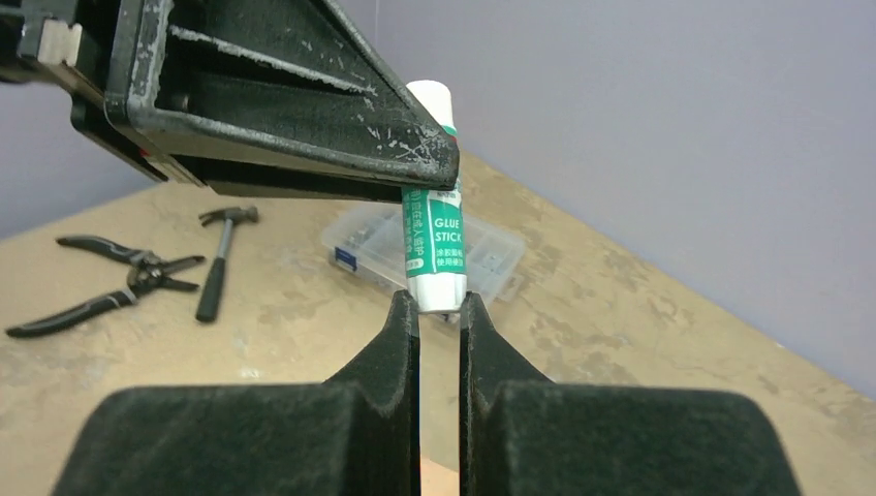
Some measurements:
Measured from the camera, the small white cap at (x=436, y=289) is 5.4 inches away.
Measured across, the small white cap at (x=436, y=289) comes to 0.7 inches.
The Euclidean distance from the small white cap at (x=436, y=289) to the small dark-handled hammer at (x=236, y=214) measures 19.1 inches.
